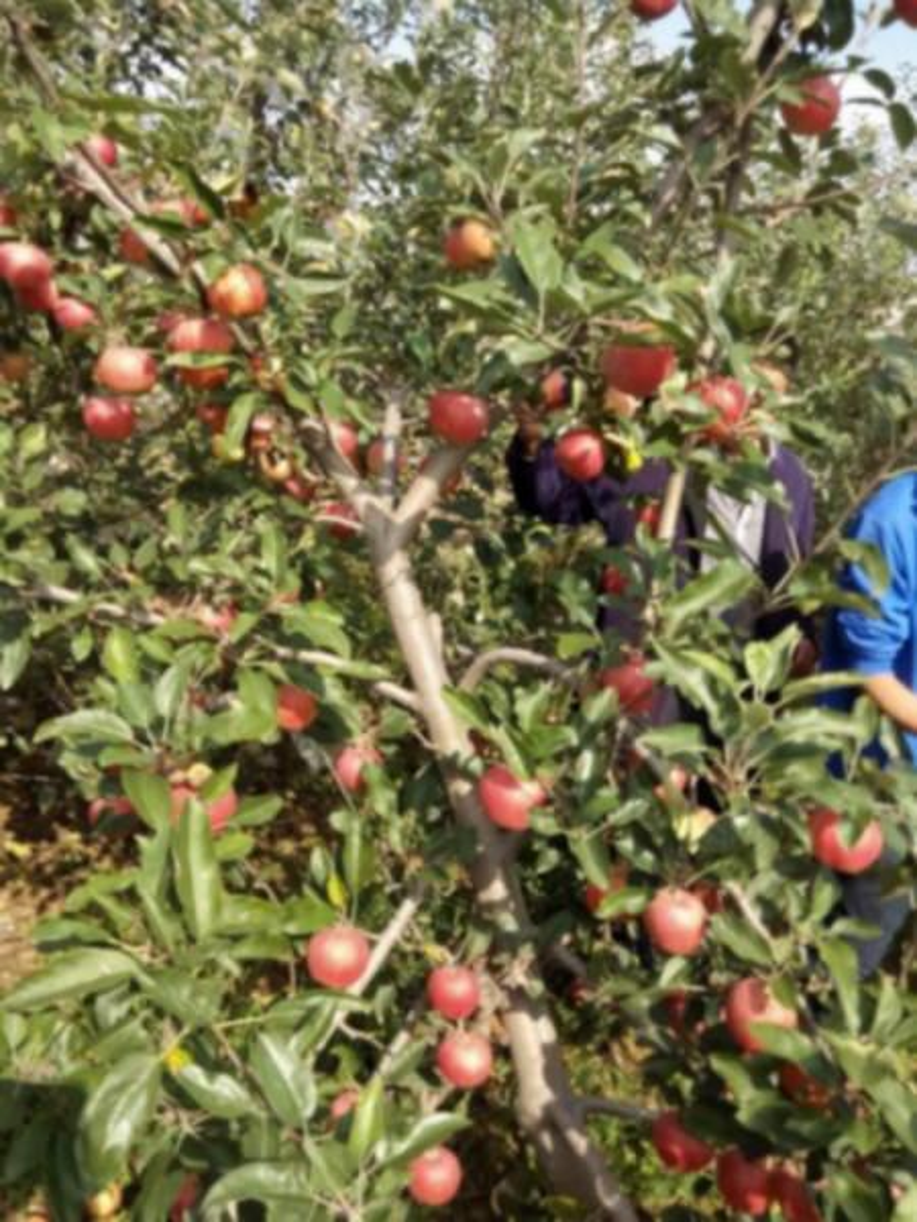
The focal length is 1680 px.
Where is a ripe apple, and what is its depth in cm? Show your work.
Location: (838, 848)
Opposite edges: (810, 829), (879, 856)
Span in pixels = √((879 − 810)² + (856 − 829)²) = 74 px
True span ≈ 7.9 cm
Distance from the camera = focal length × true span / span in pixels = 1680 × 7.9 / 74 = 179.4 cm
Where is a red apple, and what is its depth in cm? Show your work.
Location: (754, 1011)
Opposite edges: (730, 988), (793, 1029)
Span in pixels = √((793 − 730)² + (1029 − 988)²) = 75 px
True span ≈ 8.2 cm
Distance from the camera = focal length × true span / span in pixels = 1680 × 8.2 / 75 = 183.7 cm
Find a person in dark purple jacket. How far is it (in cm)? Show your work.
Location: (649, 483)
Opposite edges: (510, 475), (812, 544)
Span in pixels = √((812 − 510)² + (544 − 475)²) = 310 px
True span ≈ 51.3 cm
Distance from the camera = focal length × true span / span in pixels = 1680 × 51.3 / 310 = 278.0 cm
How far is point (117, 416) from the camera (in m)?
2.298
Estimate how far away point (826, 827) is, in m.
1.804
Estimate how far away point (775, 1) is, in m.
1.908
